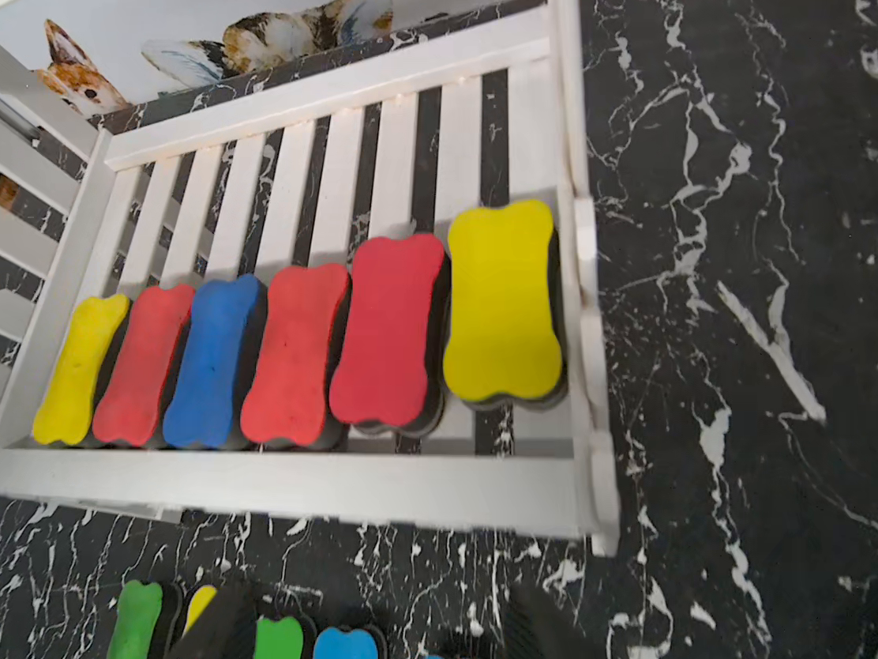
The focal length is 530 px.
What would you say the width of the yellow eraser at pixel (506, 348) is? About 3.4 cm across.
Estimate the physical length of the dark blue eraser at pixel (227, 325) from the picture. Around 6.8 cm long.
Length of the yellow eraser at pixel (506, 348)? About 6.7 cm, I think.
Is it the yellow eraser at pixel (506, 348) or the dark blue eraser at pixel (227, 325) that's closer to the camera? The yellow eraser is the nearer one.
